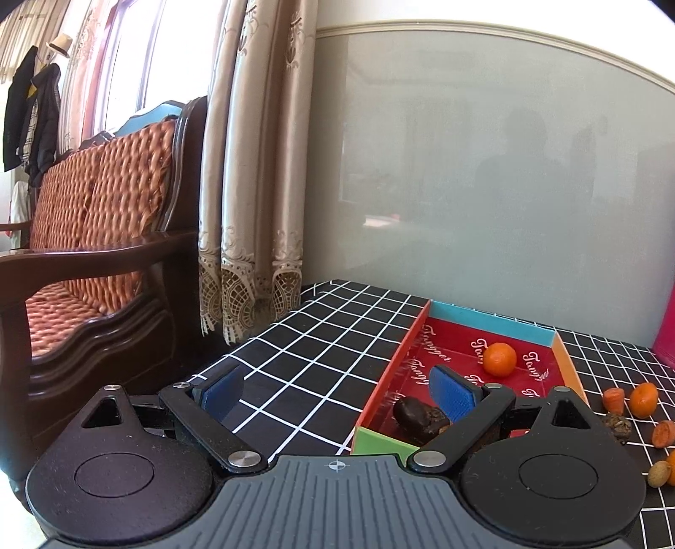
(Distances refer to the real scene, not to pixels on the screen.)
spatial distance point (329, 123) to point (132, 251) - 0.44 m.
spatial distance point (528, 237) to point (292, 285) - 0.44 m.
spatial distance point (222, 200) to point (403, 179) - 0.32 m.
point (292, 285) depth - 0.60 m.
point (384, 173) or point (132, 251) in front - Point (132, 251).
